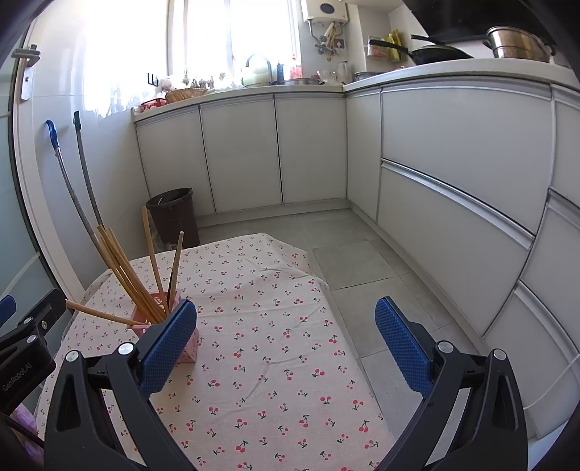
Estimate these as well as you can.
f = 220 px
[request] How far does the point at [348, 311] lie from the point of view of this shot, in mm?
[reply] 693 millimetres
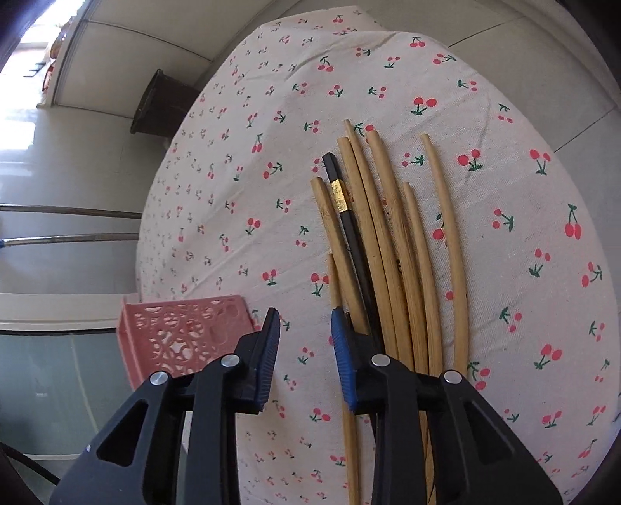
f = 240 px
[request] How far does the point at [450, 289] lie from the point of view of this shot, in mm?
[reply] 101 millimetres
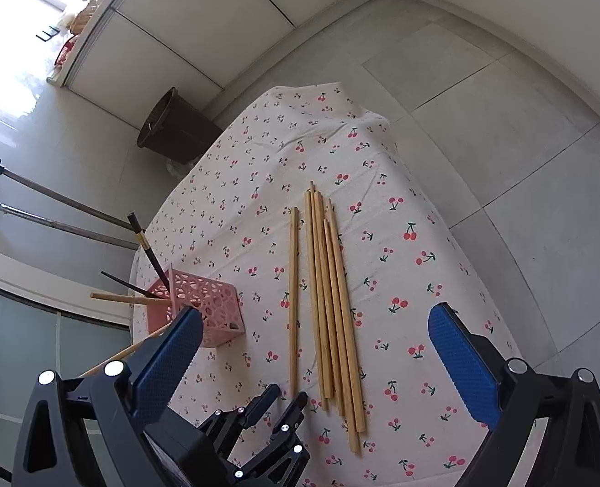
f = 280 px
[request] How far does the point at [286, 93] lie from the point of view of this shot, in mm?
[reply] 439 millimetres
